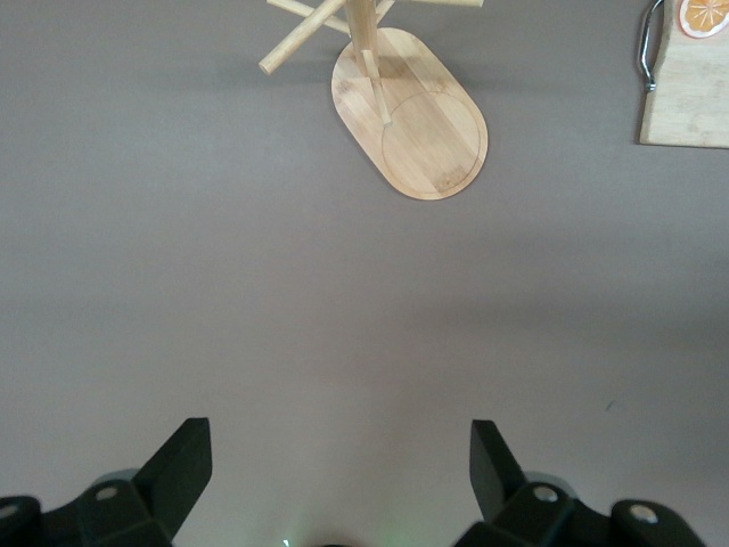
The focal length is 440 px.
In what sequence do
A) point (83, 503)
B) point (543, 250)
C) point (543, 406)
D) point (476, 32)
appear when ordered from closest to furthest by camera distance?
point (83, 503) → point (476, 32) → point (543, 250) → point (543, 406)

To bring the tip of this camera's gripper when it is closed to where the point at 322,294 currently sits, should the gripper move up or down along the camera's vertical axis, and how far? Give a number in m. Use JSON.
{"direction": "up", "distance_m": 0.041}

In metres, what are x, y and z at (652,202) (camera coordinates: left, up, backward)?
(-0.359, 0.096, -0.554)

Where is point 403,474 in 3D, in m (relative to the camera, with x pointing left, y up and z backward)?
(-0.052, -0.288, -0.646)

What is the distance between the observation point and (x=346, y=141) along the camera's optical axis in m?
0.550

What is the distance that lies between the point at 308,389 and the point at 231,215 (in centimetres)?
25.9

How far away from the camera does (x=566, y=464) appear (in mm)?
634

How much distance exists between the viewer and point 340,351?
0.609m

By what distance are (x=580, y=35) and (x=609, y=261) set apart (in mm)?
277

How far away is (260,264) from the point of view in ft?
1.924

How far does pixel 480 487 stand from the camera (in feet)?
0.438

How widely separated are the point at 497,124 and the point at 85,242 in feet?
1.828

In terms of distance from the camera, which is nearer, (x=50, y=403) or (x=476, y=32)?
(x=476, y=32)

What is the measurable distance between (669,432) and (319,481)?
1.660 ft

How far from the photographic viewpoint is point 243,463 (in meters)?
0.651

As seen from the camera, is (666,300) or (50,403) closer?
(666,300)

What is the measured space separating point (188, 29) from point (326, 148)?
21.7cm

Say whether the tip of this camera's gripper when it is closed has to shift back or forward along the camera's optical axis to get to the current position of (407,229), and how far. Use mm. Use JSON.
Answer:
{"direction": "forward", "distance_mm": 406}

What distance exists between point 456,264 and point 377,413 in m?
0.237

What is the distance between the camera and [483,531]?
0.085 meters

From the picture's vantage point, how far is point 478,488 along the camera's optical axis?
13.6 centimetres

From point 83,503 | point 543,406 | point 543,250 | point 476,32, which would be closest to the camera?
point 83,503

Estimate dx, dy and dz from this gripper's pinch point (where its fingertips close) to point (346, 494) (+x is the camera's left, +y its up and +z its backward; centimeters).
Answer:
(2.1, -26.0, -49.2)

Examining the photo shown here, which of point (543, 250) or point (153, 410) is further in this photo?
point (153, 410)

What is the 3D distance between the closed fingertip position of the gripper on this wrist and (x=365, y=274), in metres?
0.426

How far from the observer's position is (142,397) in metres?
0.634

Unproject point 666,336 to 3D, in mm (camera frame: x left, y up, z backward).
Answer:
(-402, -79, -589)
